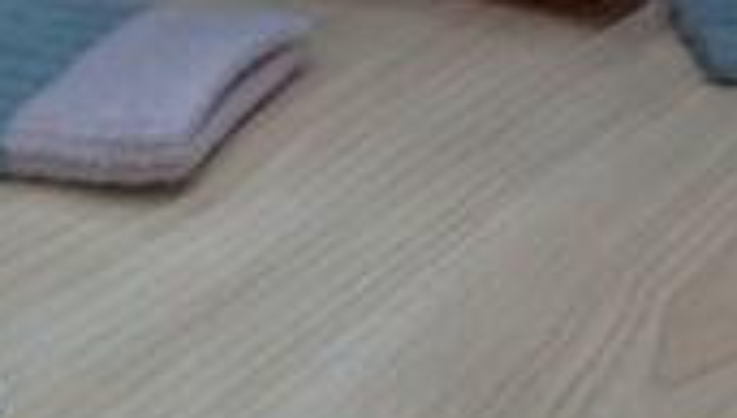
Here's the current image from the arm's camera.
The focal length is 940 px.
how much deeper in the frame is the point at [471, 88] than the point at [644, 252]
Answer in millimeters. Digits only. 62
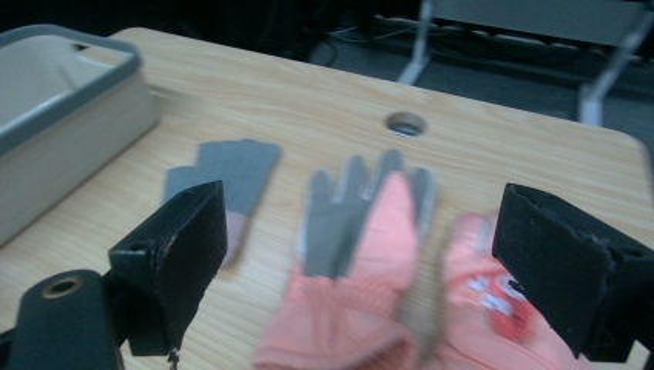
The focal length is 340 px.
how much deeper in the frame is the point at [631, 74] than the point at [523, 124]
Answer in millimeters. Digits only. 1148
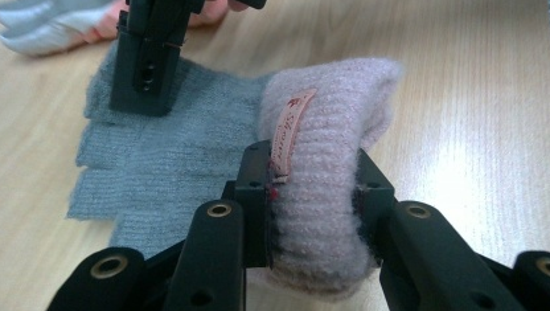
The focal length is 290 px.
how much deeper in the frame is the point at [65, 199] than the grey glove seen at [159, 162]
Answer in millimeters. Digits only. 36
